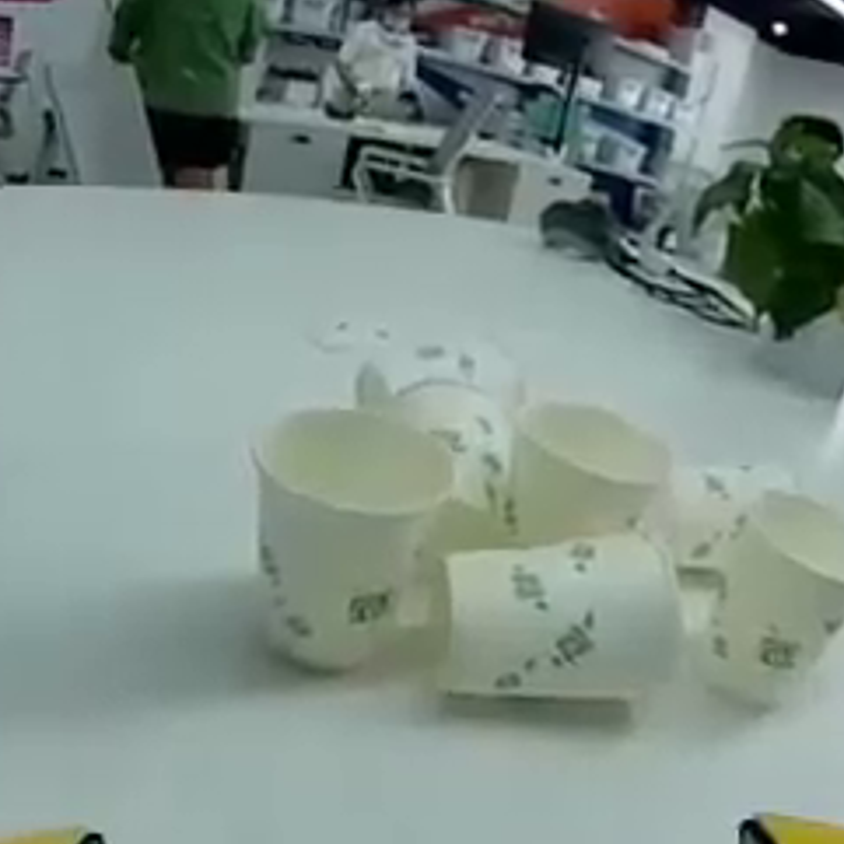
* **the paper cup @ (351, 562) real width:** 2.2 inches
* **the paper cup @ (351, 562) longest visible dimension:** 3.8 inches
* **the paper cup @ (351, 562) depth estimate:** 9.8 inches
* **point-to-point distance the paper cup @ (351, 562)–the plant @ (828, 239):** 28.5 inches
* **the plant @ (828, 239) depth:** 27.5 inches
